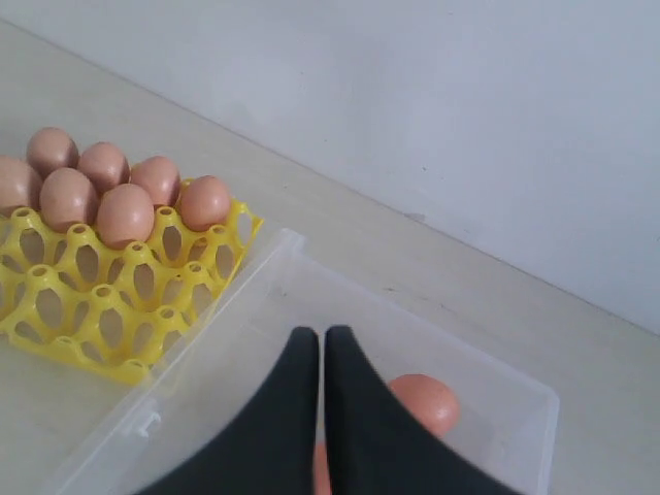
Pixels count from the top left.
(1) Which one is deeper in the image, the spot at pixel x=488, y=434 or the spot at pixel x=400, y=264?
Solution: the spot at pixel x=400, y=264
(2) what's the real distance the spot at pixel x=36, y=403 to the spot at pixel x=537, y=391
(Unit: inches)
Solution: 14.9 in
(3) the depth at the spot at pixel x=36, y=403 in inches?
Solution: 13.6 in
(4) What distance is the spot at pixel x=500, y=33 from the camera at in inches?
Solution: 17.1 in
(5) Which is the closer of the two, the spot at pixel x=285, y=293 or the spot at pixel x=193, y=367?
Solution: the spot at pixel x=193, y=367
